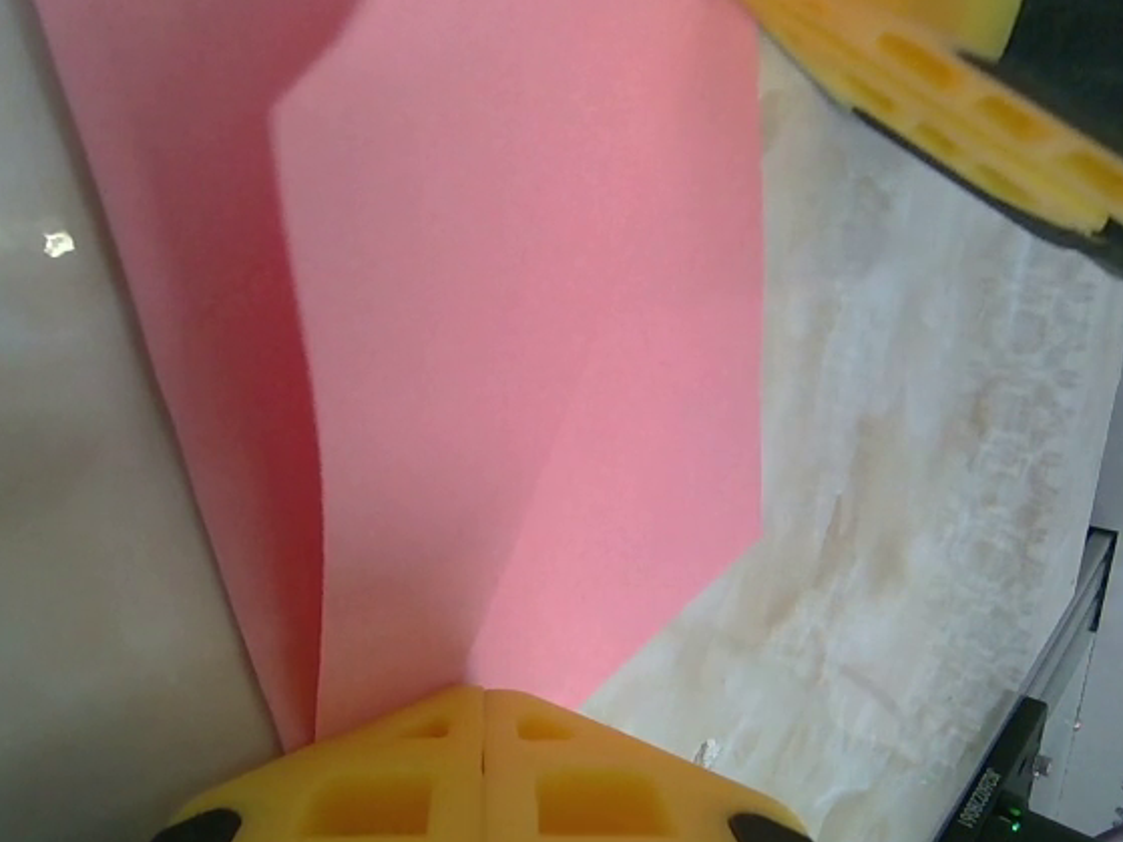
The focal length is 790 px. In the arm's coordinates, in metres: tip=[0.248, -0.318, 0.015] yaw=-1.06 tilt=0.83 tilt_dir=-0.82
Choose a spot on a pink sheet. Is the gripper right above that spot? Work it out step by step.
Pink sheet: at (434, 203)
Going straight down, the gripper lands at: (466, 718)
Error right in the picture: about -0.003 m
Error up in the picture: about 0.060 m
Picture right, in the arm's axes = (cos(yaw), sin(yaw)) = (cos(-1.06), sin(-1.06)) = (0.489, -0.872)
Picture up, in the arm's axes = (-sin(yaw), cos(yaw)) = (0.872, 0.489)
Move = error right * picture right + error up * picture up = -0.003 * (0.489, -0.872) + 0.060 * (0.872, 0.489) = (0.051, 0.032) m
Target = tip + move = (0.248, -0.318) + (0.051, 0.032) = (0.299, -0.286) m
Distance to move = sqrt(0.051^2 + 0.032^2) = 0.060 m
Lined up (within 0.02 m)? 0.060 >= 0.02, so no
